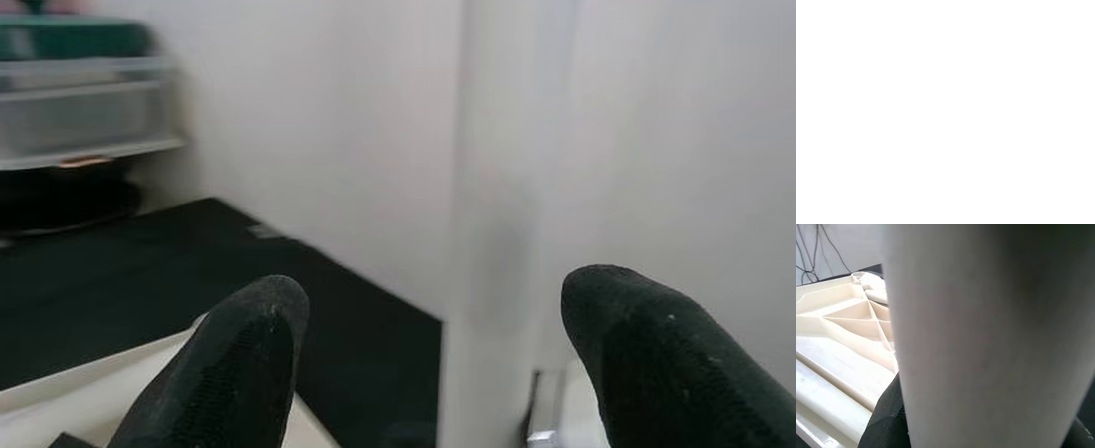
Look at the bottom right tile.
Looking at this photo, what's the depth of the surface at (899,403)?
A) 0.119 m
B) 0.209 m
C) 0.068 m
C)
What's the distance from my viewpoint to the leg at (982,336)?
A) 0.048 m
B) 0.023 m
A)
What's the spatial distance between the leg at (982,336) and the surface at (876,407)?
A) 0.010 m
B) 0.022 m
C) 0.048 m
C)
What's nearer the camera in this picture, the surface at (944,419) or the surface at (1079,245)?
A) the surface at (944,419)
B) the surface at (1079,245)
B)
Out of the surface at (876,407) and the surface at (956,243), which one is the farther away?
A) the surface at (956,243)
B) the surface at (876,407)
B)
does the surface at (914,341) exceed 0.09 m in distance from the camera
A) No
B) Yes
A)
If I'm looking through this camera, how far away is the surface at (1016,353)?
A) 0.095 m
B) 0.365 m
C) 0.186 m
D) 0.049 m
D)
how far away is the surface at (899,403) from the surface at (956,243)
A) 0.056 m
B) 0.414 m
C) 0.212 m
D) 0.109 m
A)
